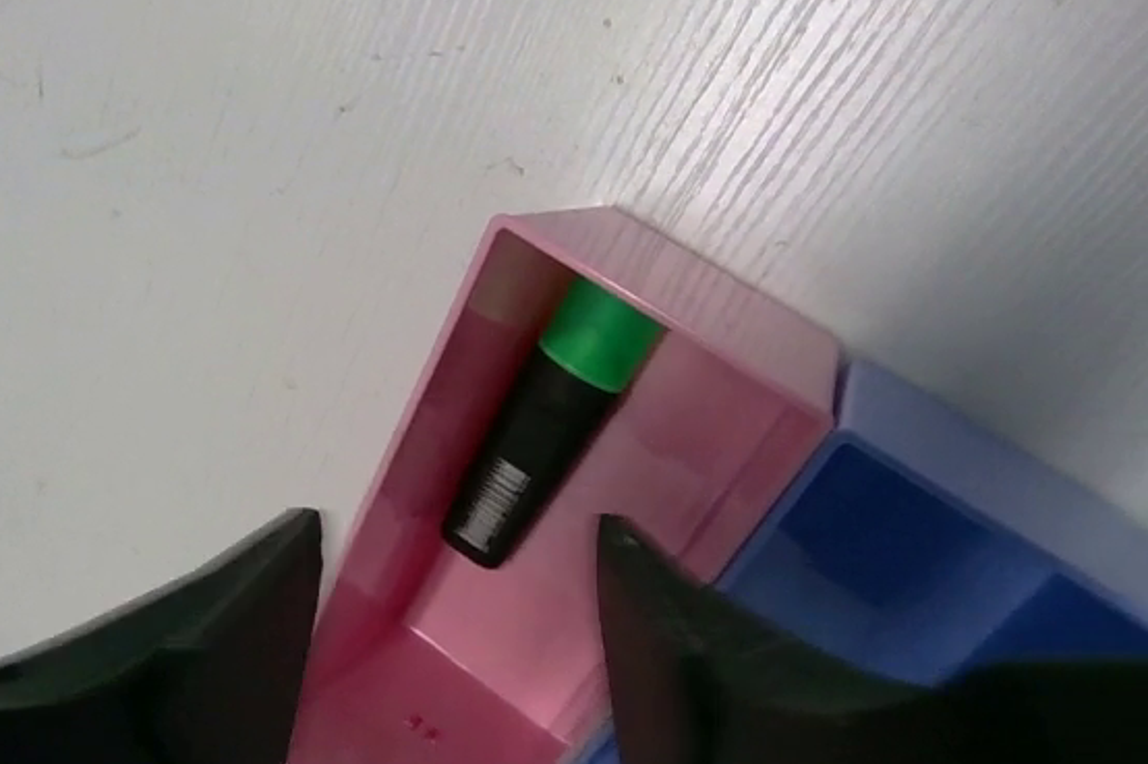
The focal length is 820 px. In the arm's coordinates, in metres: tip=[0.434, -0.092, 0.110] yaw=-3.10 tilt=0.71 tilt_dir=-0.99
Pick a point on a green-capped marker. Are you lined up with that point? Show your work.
Green-capped marker: pixel (556, 419)
Going straight down, the gripper lands at: (591, 421)
Gap right in the picture: about -0.010 m
Gap up in the picture: about 0.000 m
Picture right, in the arm's axes = (cos(yaw), sin(yaw)) = (cos(-3.10), sin(-3.10)) = (-0.999, -0.042)
Picture up, in the arm's axes = (-sin(yaw), cos(yaw)) = (0.042, -0.999)
Move = gap right * picture right + gap up * picture up = -0.010 * (-0.999, -0.042) + 0.000 * (0.042, -0.999) = (0.010, 0.000) m
Target = tip + move = (0.434, -0.092) + (0.010, 0.000) = (0.444, -0.092) m
Length of the move = sqrt(0.010^2 + 0.000^2) = 0.010 m
Lined up (within 0.02 m)? 0.010 < 0.02, so yes
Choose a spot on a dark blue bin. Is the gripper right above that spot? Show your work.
Dark blue bin: pixel (896, 533)
Going straight down, the gripper lands at: (591, 421)
Gap right in the picture: about 0.079 m
Gap up in the picture: about -0.024 m
Picture right, in the arm's axes = (cos(yaw), sin(yaw)) = (cos(-3.10), sin(-3.10)) = (-0.999, -0.042)
Picture up, in the arm's axes = (-sin(yaw), cos(yaw)) = (0.042, -0.999)
Move = gap right * picture right + gap up * picture up = 0.079 * (-0.999, -0.042) + (-0.024) * (0.042, -0.999) = (-0.080, 0.021) m
Target = tip + move = (0.434, -0.092) + (-0.080, 0.021) = (0.354, -0.071) m
Length of the move = sqrt((-0.080)^2 + 0.021^2) = 0.083 m
Lined up (within 0.02 m)? 0.083 >= 0.02, so no
